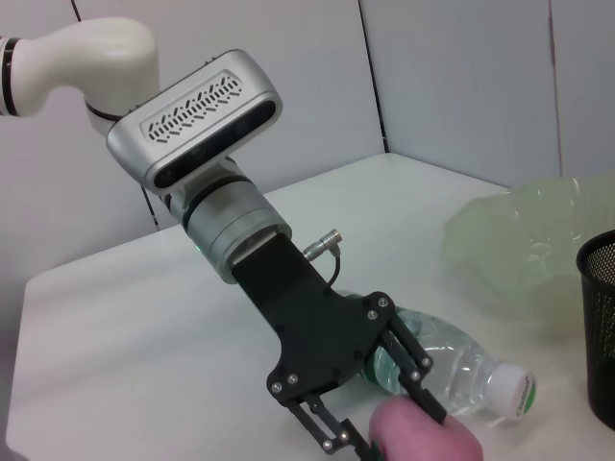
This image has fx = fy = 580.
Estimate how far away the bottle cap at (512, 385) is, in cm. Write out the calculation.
Physical size ~ 3.2 cm
Opposite edges: (501, 415), (520, 367)
Size in pixels = sqrt((520 - 501)**2 + (415 - 367)**2) = 52 px
Depth = focal length * physical size / size in pixels = 580 * 3.2 / 52 = 35.7 cm
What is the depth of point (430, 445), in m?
0.305
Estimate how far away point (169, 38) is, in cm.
85.1
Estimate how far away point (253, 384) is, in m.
0.489
